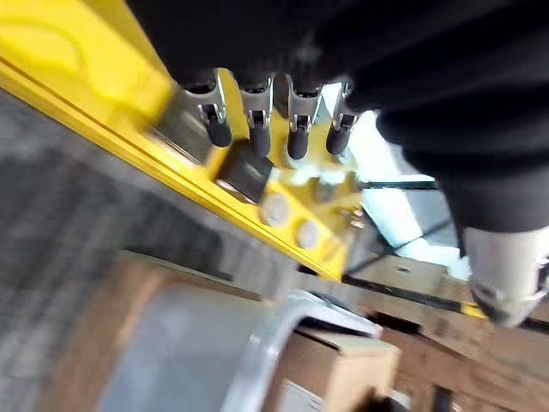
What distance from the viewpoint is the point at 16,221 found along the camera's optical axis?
50.9cm

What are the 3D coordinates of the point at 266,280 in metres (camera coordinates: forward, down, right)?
(1.033, 0.226, -0.053)

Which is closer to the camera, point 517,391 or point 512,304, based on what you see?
point 512,304

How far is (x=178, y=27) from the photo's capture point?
6.6 cm

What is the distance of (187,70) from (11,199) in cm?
62.9

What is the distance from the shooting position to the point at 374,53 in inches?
2.10

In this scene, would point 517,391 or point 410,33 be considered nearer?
point 410,33

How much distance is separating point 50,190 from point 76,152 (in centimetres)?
9.4

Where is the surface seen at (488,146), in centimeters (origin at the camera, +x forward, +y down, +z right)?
(5.3, -1.5, 4.1)

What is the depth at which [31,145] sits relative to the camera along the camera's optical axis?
0.514 meters

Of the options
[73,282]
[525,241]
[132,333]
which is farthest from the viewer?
[73,282]

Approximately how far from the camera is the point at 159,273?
496 millimetres

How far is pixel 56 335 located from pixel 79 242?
204 millimetres

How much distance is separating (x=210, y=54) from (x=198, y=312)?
39.6cm

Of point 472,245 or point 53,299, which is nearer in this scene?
point 472,245

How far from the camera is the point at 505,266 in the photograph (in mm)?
78

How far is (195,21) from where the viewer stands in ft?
0.207

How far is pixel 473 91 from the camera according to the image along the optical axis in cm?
4.8

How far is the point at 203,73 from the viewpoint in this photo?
0.088m

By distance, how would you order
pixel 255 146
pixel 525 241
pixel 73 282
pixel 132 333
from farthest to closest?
pixel 73 282
pixel 132 333
pixel 255 146
pixel 525 241

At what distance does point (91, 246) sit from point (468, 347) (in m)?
1.600

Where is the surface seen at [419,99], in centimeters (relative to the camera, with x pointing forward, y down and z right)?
(5.4, -2.5, 2.8)

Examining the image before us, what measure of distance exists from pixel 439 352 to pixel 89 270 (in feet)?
5.700
